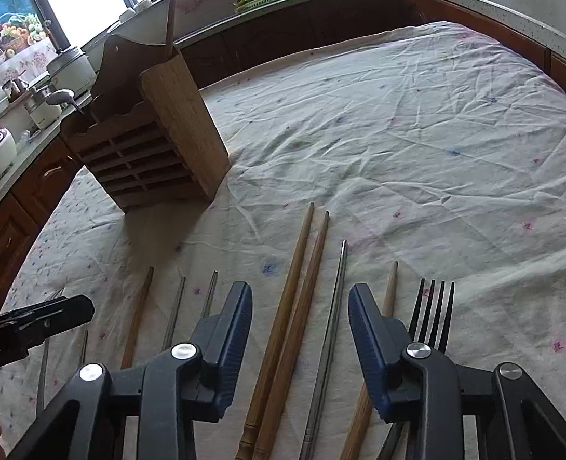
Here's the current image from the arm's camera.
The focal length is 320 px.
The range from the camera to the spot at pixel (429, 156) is 24 centimeters.
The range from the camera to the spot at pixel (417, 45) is 39 centimeters.
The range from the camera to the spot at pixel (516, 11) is 28 centimeters.
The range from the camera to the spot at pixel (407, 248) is 19 centimeters.
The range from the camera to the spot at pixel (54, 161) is 104 centimeters.
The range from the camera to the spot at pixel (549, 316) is 12 centimeters.
